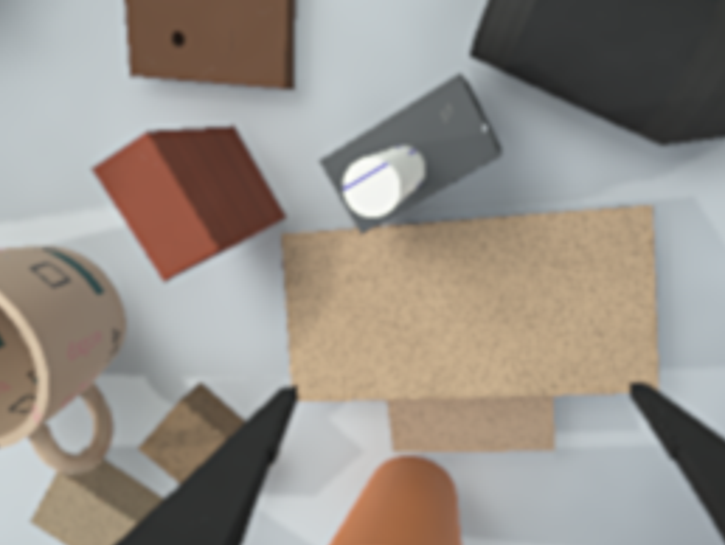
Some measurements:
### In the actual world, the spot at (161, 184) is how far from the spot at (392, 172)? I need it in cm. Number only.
10

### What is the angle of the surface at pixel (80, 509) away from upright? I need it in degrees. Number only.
90

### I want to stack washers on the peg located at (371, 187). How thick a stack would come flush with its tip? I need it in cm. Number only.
6

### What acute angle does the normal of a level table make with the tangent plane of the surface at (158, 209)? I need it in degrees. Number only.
90

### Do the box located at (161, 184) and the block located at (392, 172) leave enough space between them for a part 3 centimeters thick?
Yes.

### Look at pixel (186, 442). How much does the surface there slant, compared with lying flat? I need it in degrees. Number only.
0

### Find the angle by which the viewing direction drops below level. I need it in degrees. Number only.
71

